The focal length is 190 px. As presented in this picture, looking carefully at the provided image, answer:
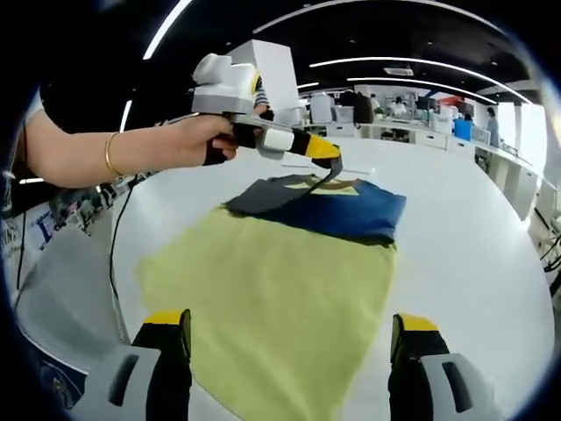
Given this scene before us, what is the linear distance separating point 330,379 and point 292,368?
30mm

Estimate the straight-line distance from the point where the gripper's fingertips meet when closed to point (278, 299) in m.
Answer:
0.05

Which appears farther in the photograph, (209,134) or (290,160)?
(290,160)

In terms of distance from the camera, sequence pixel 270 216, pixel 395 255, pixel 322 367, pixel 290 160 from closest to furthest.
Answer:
pixel 322 367 → pixel 395 255 → pixel 270 216 → pixel 290 160

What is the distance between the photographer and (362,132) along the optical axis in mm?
2147

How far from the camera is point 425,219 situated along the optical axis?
0.800 feet

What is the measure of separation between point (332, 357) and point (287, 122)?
121.29 inches

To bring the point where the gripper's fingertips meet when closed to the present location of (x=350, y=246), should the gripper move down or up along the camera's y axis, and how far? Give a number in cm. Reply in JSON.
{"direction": "up", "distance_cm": 3.0}

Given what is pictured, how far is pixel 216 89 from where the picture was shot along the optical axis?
0.14 meters

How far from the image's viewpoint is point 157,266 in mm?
248

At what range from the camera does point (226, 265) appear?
0.741ft

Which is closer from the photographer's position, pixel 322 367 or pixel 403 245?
pixel 322 367

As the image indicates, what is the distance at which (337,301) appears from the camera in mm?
159

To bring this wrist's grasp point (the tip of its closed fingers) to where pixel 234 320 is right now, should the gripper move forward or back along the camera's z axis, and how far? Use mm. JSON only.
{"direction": "forward", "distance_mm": 29}

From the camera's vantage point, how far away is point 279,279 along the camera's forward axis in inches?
7.71

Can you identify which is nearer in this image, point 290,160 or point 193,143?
point 193,143

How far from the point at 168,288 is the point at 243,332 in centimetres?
13.4

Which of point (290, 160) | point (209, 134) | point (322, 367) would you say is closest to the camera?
point (322, 367)

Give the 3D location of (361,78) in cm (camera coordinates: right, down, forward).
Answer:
(233.2, -469.9, 413.5)

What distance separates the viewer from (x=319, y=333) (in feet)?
0.44

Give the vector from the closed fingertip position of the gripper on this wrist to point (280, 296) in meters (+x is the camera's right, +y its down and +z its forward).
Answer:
(-0.019, 0.014, 0.049)

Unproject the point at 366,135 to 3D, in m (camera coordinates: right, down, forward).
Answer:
(1.155, -1.337, 2.310)

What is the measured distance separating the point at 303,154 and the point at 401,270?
6.65 inches

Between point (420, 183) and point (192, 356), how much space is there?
20.32 inches

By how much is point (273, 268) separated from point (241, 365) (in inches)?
4.52

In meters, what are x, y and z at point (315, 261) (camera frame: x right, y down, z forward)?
(0.031, 0.040, 0.211)

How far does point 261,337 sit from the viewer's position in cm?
13.9
